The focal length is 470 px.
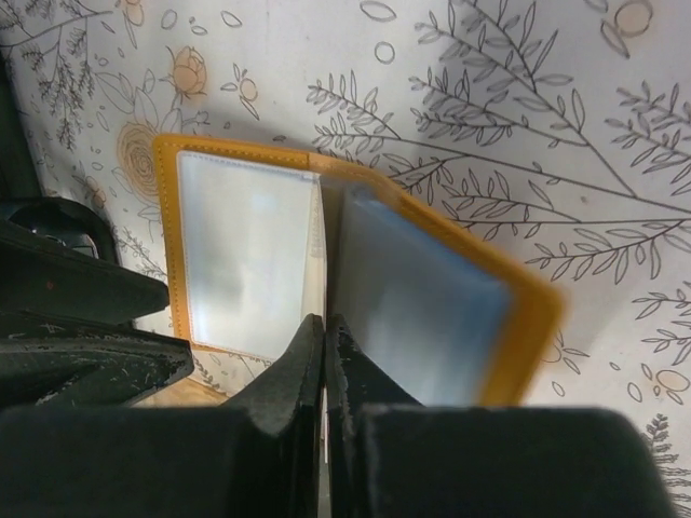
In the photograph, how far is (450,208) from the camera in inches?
5.89

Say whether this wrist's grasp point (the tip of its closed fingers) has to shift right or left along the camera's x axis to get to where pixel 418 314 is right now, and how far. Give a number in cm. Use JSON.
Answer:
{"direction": "right", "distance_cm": 2.7}

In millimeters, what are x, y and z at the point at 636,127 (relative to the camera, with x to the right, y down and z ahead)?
(71, -32, 117)

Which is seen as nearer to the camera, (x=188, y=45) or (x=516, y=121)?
(x=516, y=121)

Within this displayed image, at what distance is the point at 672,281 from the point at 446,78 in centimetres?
8.2

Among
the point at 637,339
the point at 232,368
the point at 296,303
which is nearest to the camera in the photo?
the point at 637,339

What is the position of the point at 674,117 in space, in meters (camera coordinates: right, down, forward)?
(0.077, -0.033, 0.112)

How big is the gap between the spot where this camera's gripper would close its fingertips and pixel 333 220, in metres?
0.036

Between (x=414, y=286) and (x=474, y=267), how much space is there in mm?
20

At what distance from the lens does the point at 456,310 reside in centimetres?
12.4

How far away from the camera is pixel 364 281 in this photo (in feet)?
0.507

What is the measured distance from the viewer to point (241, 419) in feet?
0.108

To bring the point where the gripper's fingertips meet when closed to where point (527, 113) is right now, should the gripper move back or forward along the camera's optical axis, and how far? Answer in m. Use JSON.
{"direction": "back", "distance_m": 0.022}

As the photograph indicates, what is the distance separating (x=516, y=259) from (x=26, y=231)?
0.578 ft

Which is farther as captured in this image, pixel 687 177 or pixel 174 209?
pixel 174 209

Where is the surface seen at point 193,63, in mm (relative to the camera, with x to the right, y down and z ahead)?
(-58, -75, 176)

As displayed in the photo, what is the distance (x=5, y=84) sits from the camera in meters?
0.239

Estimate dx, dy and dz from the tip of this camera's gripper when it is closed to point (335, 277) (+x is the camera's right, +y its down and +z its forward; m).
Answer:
(0.003, -0.013, 0.018)

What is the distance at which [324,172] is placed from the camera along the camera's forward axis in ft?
0.534

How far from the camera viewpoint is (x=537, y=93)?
12.4 cm

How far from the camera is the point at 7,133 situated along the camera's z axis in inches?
9.57

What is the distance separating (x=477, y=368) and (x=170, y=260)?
13.2cm

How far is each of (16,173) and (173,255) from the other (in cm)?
13.6

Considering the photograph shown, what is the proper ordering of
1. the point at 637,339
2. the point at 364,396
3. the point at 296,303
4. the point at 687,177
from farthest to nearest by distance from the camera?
the point at 296,303 → the point at 637,339 → the point at 687,177 → the point at 364,396

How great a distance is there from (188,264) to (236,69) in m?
0.080

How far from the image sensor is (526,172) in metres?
0.134
